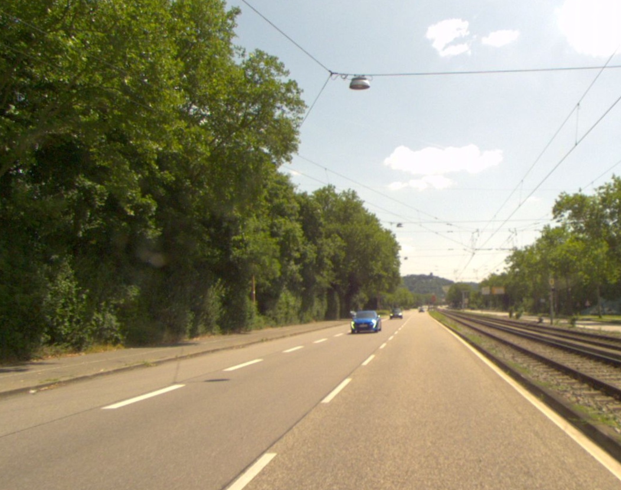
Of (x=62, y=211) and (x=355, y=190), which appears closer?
(x=62, y=211)

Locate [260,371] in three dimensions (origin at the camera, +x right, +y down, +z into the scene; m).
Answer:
(-1.22, 3.58, 15.34)

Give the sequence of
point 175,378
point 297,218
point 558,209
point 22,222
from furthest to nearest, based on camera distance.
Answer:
point 297,218 > point 558,209 > point 22,222 > point 175,378

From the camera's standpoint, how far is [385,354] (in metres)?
18.4

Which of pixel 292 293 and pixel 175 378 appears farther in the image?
pixel 292 293

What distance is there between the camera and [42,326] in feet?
62.4

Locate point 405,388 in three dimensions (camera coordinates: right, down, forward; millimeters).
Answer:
(1966, 2894, 10413)

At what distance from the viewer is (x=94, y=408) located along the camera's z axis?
35.2ft

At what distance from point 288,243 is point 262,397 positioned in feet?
126

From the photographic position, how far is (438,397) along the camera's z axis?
9215 mm

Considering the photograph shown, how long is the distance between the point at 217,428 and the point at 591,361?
10406mm

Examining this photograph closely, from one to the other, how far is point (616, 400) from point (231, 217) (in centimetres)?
2711

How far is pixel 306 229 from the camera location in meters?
59.3

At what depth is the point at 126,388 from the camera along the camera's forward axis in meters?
13.6

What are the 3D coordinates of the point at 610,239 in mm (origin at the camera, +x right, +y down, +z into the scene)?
(26587, -757, 43401)

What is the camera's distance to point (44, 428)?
914 cm

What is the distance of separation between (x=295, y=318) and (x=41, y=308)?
3281 centimetres

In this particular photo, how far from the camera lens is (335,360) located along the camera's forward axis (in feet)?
56.2

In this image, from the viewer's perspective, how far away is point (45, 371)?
1664cm

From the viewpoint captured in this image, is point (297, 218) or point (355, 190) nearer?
point (297, 218)

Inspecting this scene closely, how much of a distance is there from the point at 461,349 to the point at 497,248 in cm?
2196

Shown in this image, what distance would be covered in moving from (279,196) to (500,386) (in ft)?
130

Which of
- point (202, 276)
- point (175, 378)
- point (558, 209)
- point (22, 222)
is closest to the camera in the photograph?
point (175, 378)
